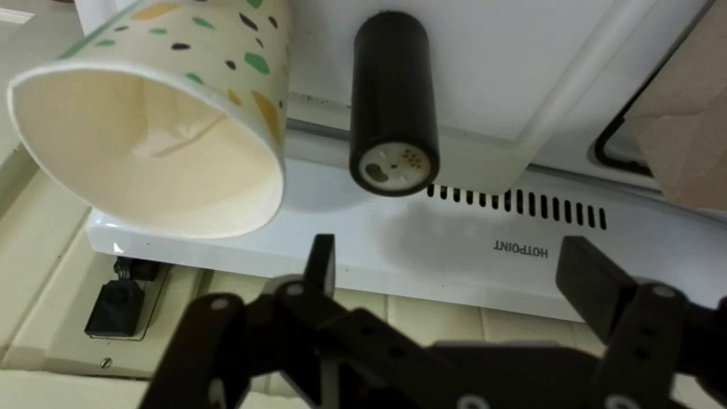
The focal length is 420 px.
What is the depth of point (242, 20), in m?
0.164
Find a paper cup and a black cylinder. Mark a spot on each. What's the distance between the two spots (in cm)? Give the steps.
Paper cup: at (147, 115), depth ≈ 19.3 cm
Black cylinder: at (395, 144), depth ≈ 16.2 cm
Gap in the image plane ≈ 11.4 cm
Depth gap = 19.3 − 16.2 = 3.1 cm
Straight-line distance = √(gap in the image plane² + depth gap²) = √(11.4² + 3.1²) = 11.8 cm
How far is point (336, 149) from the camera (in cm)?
29.1
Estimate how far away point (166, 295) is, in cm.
29.5
